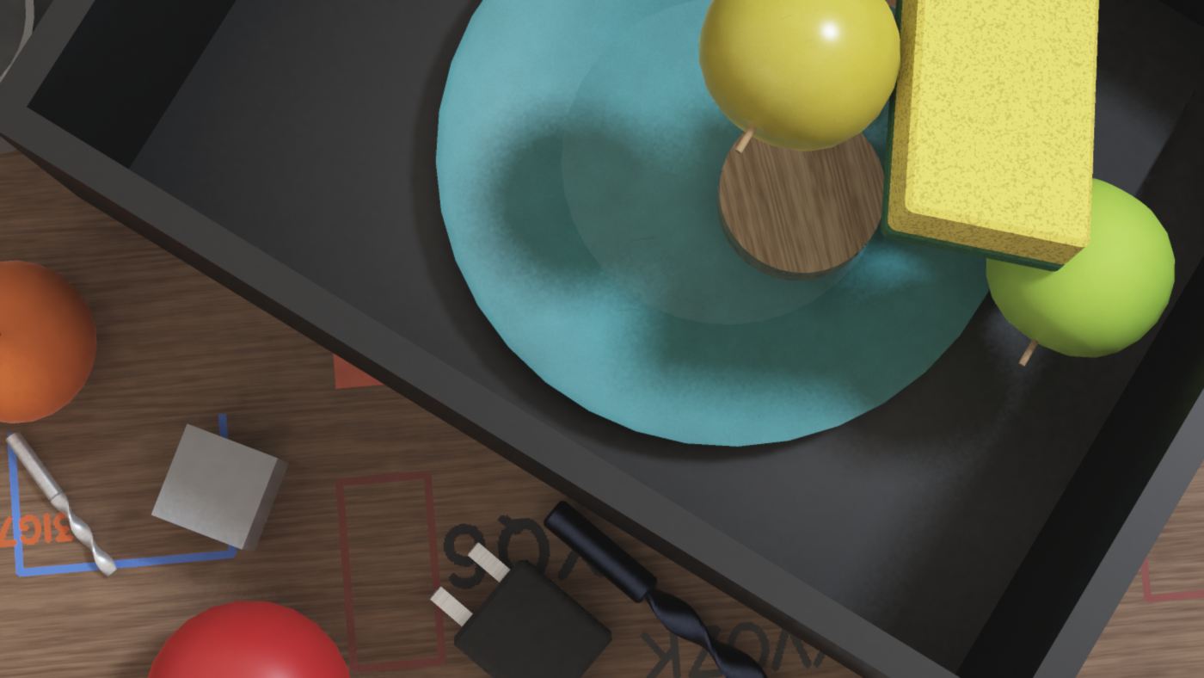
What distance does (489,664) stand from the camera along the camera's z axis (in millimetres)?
992

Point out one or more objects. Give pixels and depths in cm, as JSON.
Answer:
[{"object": "charger", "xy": [525, 625], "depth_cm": 99.4}, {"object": "block", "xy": [219, 488], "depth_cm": 98.6}]

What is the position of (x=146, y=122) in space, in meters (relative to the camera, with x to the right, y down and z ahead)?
(-0.176, -0.084, 1.017)

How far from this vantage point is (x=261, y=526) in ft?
3.321

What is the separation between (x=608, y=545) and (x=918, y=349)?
141mm

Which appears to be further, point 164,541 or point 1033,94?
point 164,541

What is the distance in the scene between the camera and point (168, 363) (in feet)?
3.371

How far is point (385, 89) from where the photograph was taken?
1.035 metres

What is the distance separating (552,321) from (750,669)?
0.503 ft

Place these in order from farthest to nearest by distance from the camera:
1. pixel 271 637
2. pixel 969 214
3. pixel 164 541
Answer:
1. pixel 164 541
2. pixel 271 637
3. pixel 969 214

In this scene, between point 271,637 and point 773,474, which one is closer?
point 271,637

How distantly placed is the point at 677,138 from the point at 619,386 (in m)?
0.101

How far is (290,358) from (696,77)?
0.193m

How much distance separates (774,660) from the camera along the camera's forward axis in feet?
3.337

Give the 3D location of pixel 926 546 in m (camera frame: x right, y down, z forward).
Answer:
(0.126, 0.080, 1.018)

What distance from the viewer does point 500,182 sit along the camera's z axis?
1.020 metres

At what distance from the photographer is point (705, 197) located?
40.45 inches

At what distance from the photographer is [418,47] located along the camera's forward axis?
40.83 inches
